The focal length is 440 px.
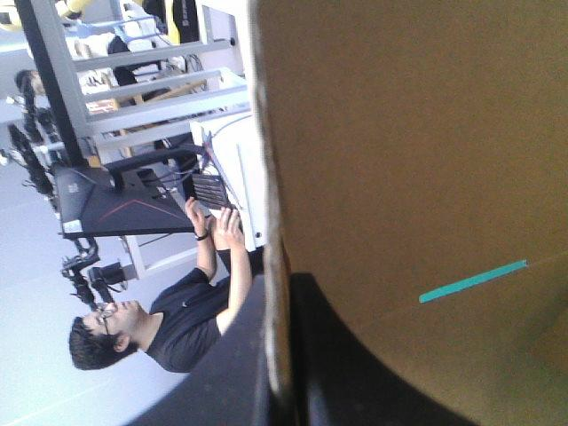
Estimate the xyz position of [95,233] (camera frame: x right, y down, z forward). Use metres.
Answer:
(-0.560, 0.131, 1.338)

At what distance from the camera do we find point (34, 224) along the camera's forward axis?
11.546ft

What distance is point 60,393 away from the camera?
93.38 inches

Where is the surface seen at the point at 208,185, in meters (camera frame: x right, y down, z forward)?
(-0.251, -0.020, 1.524)

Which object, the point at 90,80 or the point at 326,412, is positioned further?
the point at 90,80

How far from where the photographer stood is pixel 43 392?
2381 millimetres

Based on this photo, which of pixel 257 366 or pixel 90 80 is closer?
pixel 257 366

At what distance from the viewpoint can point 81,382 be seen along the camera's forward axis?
241.6cm

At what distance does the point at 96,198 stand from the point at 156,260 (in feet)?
3.727

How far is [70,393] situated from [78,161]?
54.96 inches

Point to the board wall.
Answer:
(408,133)

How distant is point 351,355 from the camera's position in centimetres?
7.7

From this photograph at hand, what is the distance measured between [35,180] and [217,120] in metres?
0.932

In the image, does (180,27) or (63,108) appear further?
(180,27)

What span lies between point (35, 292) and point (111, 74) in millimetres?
1580

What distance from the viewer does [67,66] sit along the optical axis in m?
1.531

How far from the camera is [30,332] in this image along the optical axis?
2.697 meters

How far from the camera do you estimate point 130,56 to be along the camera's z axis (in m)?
2.498
